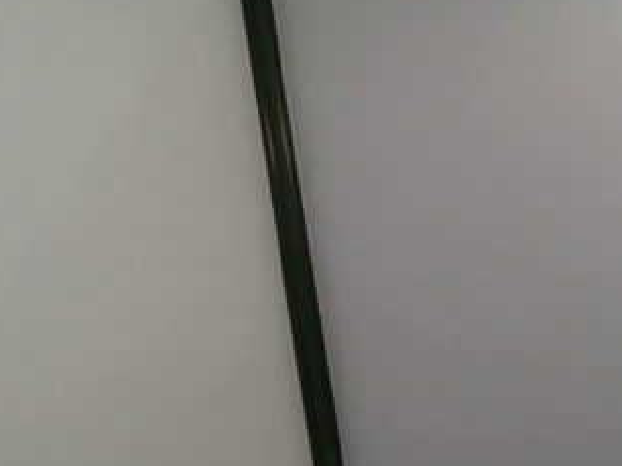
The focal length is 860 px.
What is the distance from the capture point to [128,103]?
0.973m

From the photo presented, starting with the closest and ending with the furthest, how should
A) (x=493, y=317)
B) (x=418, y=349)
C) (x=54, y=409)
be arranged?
(x=54, y=409) < (x=493, y=317) < (x=418, y=349)

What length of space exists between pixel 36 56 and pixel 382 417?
1.888 feet

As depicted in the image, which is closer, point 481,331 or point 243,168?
point 481,331

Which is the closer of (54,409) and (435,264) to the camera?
(54,409)

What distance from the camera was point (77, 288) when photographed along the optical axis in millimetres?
892

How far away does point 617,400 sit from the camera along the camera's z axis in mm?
874

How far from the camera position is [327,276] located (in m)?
1.120

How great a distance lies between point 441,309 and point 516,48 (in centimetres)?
31.4

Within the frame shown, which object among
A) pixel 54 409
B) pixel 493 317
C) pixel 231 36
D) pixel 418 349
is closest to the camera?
pixel 54 409

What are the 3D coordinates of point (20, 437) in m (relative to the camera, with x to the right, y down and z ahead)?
(-0.265, 0.190, 0.825)

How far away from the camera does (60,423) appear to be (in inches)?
33.71

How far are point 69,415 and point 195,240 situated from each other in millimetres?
253

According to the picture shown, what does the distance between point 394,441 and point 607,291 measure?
346mm

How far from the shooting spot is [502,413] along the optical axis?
963 mm

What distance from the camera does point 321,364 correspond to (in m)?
1.118

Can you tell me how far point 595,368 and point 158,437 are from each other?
476 millimetres

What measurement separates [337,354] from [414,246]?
19.1cm

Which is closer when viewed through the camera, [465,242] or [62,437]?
[62,437]

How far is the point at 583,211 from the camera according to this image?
0.887 meters

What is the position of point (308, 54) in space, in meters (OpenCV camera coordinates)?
(0.000, -0.228, 1.114)

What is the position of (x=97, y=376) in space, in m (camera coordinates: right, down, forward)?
(-0.213, 0.146, 0.896)

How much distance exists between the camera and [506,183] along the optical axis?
94.3 centimetres
